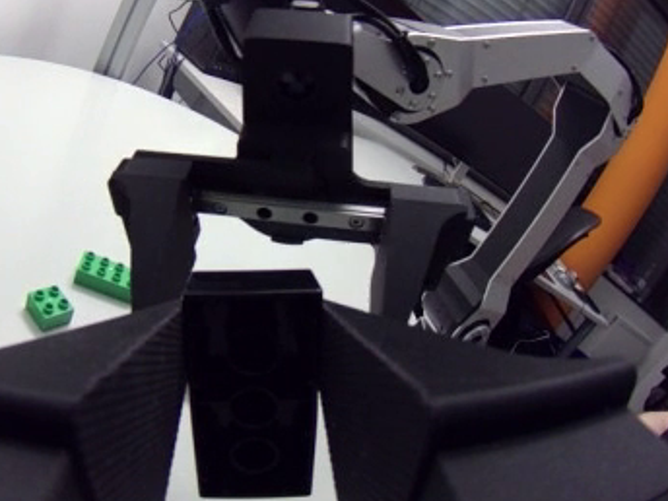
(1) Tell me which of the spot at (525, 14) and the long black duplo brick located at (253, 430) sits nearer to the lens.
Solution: the long black duplo brick located at (253, 430)
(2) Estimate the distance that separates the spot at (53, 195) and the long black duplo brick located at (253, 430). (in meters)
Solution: about 0.47 m
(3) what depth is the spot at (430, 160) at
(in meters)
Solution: about 2.13 m
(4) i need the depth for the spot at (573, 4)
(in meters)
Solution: about 2.03 m
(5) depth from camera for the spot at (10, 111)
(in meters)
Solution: about 0.51 m
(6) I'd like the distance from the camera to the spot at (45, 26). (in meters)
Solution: about 0.80 m
